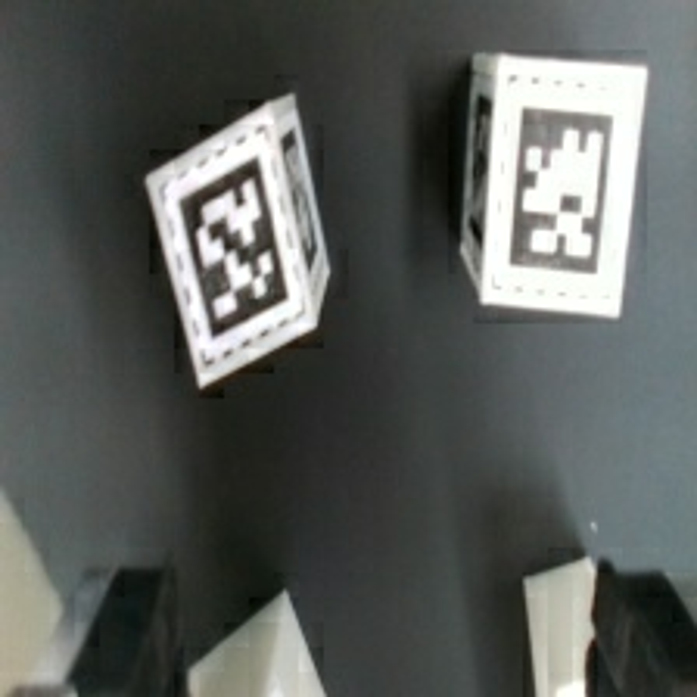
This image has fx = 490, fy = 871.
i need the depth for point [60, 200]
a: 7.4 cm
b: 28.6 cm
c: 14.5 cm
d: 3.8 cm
c
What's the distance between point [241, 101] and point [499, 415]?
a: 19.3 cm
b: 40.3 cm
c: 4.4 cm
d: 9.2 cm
d
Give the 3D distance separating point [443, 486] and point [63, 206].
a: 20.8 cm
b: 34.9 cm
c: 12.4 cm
c
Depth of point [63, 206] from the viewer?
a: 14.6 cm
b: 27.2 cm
a
